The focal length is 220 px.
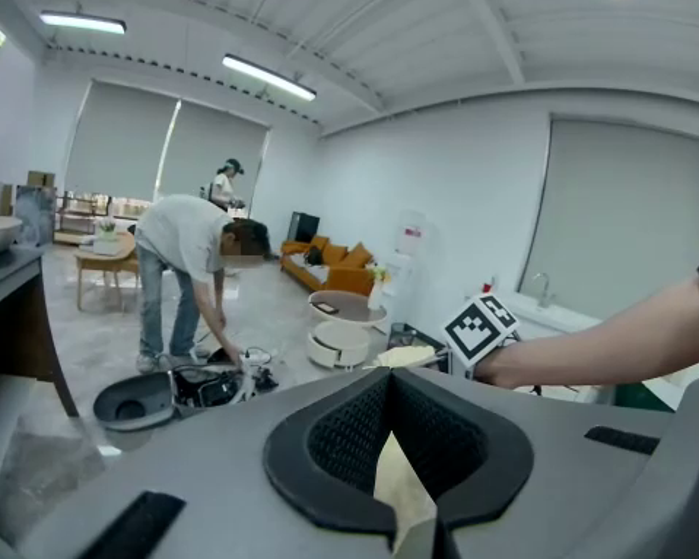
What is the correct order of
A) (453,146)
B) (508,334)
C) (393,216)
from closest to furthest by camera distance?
(508,334) → (453,146) → (393,216)

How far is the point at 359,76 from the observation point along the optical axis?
208.9 centimetres

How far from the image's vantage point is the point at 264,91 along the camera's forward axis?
2830mm

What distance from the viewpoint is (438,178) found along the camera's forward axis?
82.50 inches

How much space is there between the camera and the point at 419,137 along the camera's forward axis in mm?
2269

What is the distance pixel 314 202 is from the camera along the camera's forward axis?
4040 millimetres

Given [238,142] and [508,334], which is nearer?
[508,334]

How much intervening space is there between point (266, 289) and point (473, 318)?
9.119 ft

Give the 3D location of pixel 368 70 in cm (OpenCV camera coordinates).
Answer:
(13.1, -242.9, 194.7)

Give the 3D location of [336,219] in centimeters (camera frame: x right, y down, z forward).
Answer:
(-22.4, -96.0, 349.0)

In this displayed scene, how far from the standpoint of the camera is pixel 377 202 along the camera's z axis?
2793 mm

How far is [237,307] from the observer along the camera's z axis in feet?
7.050

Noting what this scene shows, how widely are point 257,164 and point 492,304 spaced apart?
4537 millimetres

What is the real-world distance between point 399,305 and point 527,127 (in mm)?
2175

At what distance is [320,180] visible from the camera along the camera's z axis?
3918mm

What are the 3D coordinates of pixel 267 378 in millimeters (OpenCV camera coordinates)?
(-494, 590, 1263)

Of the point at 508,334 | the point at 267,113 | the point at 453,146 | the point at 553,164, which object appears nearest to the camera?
the point at 508,334

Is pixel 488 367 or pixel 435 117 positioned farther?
pixel 435 117

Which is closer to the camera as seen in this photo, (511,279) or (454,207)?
(511,279)

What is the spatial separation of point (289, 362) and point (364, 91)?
3130 millimetres

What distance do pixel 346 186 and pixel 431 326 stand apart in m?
2.448

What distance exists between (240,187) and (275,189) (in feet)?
2.127

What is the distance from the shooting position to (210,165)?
10.930 ft
